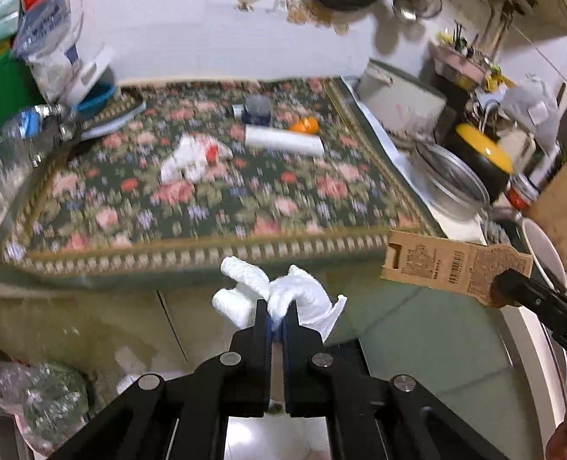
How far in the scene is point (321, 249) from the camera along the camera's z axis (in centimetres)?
33.9

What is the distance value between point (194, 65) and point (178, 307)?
0.570m

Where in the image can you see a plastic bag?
(46, 403)

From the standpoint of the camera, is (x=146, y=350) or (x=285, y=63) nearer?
(x=146, y=350)

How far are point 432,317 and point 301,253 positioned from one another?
53.3 cm

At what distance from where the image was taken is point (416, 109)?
528mm

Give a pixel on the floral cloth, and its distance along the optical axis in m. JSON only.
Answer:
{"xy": [213, 205], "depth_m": 0.345}

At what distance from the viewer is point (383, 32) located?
575 mm

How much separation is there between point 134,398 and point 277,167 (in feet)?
1.360

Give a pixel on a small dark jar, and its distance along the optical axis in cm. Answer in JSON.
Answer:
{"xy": [256, 109], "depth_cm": 48.3}

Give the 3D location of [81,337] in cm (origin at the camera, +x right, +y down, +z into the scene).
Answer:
(-38.7, 20.1, 36.5)

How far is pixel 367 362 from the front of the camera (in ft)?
3.005

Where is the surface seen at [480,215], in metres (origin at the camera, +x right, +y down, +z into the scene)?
(0.492, -0.043, 0.522)

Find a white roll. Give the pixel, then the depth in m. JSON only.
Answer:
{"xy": [284, 140], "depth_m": 0.475}

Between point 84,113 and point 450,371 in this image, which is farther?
point 450,371

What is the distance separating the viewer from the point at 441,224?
0.457m

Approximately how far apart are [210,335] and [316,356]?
1.556ft

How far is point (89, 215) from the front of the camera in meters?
0.281

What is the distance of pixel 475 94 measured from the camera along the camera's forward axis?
27.14 inches

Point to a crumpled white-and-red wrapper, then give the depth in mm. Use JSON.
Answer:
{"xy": [194, 156], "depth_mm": 359}

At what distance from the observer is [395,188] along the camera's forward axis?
19.33 inches

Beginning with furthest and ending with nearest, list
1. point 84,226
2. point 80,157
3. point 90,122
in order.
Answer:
point 90,122 → point 80,157 → point 84,226

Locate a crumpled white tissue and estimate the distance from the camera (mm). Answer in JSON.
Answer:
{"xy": [303, 298], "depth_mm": 130}
